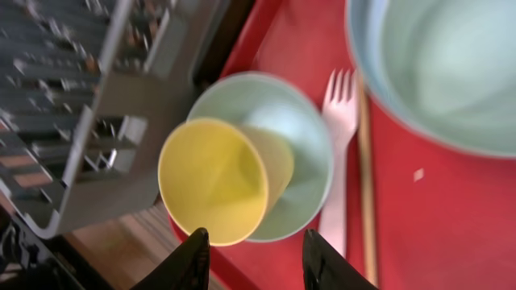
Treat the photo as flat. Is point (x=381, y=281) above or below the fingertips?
below

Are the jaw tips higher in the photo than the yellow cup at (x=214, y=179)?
no

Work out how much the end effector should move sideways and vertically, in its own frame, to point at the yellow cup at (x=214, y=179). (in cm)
left 3.2 centimetres / down 3.4 centimetres

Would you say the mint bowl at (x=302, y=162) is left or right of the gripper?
right

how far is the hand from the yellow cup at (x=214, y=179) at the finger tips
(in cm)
10.7 centimetres

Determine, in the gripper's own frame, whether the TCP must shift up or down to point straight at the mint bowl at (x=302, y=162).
down

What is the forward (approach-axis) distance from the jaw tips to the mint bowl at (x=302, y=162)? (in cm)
12.1 centimetres

